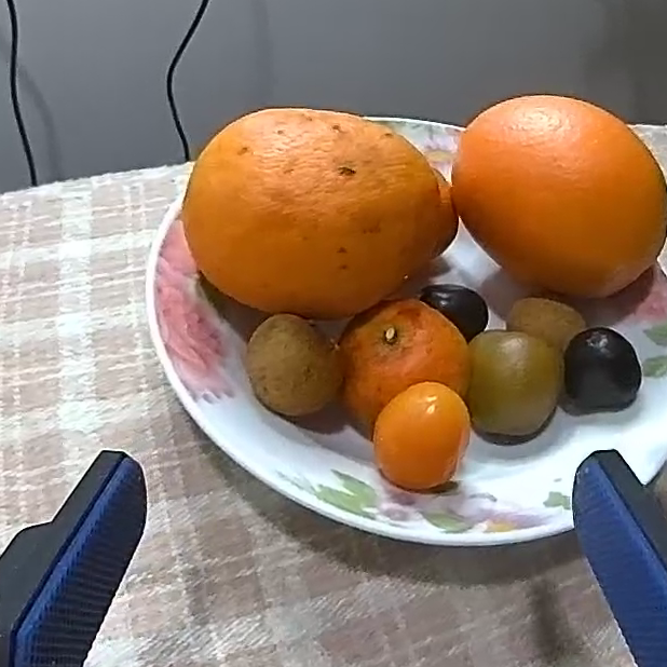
- If you covered the half of the photo that doesn't show the part of the plate seen at column 507, row 492, which half would stay visible, left or right?
a) left b) right
- b
- The plate seen at column 507, row 492 would vanish from the frame earliest under a pan in which direction, right or left?
a) right b) left
- b
